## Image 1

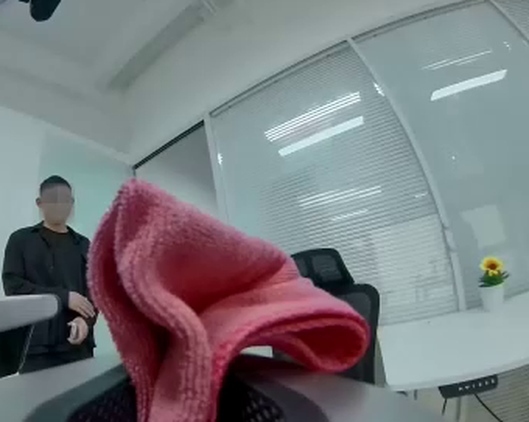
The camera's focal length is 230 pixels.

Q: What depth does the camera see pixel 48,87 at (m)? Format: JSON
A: {"value_m": 1.45}
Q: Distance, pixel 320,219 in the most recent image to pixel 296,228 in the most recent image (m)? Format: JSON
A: {"value_m": 0.14}
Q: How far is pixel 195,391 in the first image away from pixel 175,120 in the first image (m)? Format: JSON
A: {"value_m": 2.11}
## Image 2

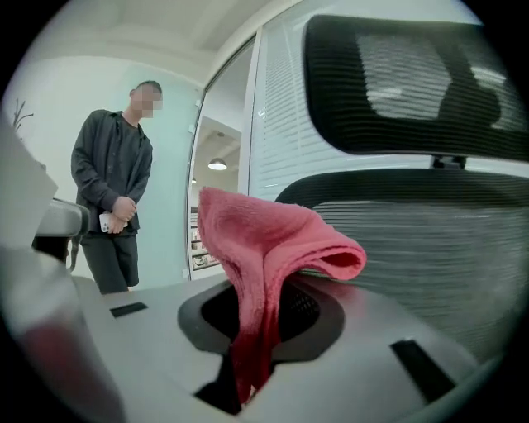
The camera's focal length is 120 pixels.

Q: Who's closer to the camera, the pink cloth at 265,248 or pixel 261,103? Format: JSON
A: {"value": "pink cloth at 265,248"}
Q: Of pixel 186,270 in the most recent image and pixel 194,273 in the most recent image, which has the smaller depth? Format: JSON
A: {"value": "pixel 186,270 in the most recent image"}
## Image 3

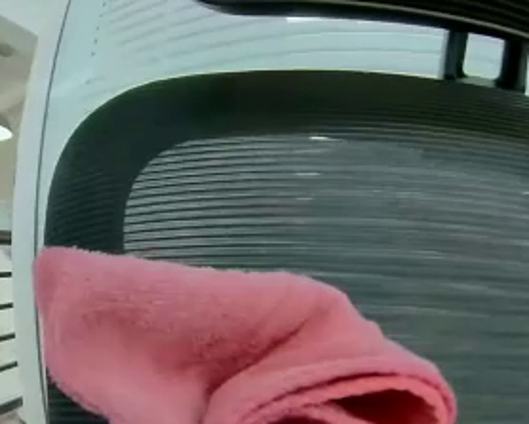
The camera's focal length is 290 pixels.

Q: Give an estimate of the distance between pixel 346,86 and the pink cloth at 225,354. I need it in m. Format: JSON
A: {"value_m": 0.15}
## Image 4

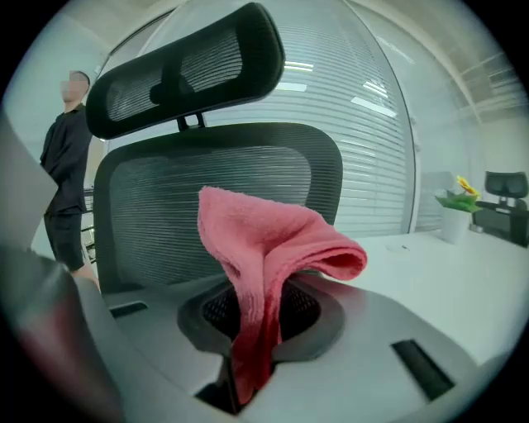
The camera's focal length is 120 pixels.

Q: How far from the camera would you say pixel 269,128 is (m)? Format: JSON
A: {"value_m": 0.18}
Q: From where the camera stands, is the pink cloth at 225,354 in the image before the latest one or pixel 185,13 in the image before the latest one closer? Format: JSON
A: {"value": "pink cloth at 225,354 in the image before the latest one"}
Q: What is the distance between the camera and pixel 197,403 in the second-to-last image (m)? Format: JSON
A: {"value_m": 0.07}
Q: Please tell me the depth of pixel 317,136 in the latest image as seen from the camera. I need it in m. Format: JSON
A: {"value_m": 0.17}
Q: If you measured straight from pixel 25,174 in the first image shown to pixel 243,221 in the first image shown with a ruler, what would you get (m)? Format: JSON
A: {"value_m": 1.60}
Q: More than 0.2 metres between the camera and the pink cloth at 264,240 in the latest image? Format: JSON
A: {"value": false}
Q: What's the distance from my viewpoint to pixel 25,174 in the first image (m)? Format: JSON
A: {"value_m": 1.10}
